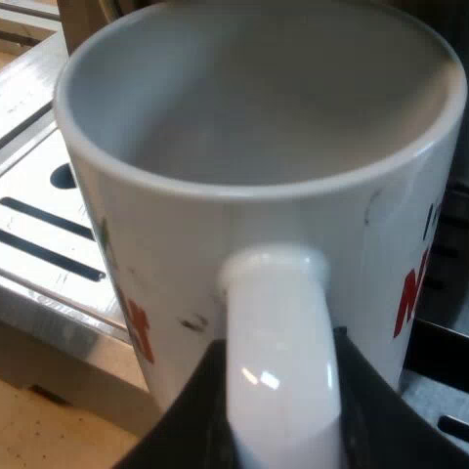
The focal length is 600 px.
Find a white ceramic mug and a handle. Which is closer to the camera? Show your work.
White ceramic mug: at (262, 151), depth ≈ 17.4 cm
Handle: at (283, 405), depth ≈ 8.0 cm
Depths: 8.0 < 17.4
Closer: handle
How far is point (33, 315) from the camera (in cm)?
21.5
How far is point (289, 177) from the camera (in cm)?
17.5
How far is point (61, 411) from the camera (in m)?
0.247
